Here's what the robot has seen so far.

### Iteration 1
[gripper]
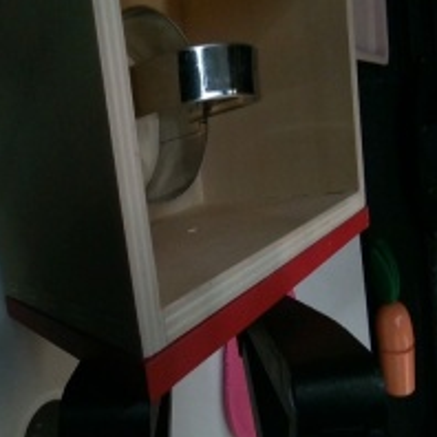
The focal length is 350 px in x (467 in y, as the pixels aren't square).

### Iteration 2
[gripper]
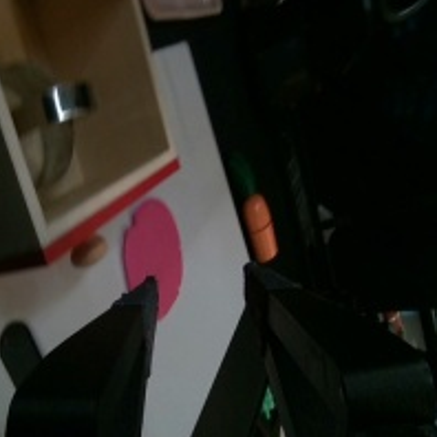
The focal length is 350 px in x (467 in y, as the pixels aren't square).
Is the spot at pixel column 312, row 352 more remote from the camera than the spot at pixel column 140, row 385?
no
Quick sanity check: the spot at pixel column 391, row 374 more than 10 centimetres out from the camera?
no
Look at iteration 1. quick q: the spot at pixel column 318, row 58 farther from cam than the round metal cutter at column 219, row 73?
yes
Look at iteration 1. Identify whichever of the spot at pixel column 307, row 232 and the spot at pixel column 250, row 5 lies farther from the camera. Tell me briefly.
The spot at pixel column 250, row 5 sits farther back.
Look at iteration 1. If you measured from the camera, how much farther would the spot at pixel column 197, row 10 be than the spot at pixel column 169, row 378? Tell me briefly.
10.1 centimetres more distance.
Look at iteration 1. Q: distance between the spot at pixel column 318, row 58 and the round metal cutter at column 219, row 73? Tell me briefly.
Looks like 4.6 centimetres.
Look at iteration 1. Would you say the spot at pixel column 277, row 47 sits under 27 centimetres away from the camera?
yes
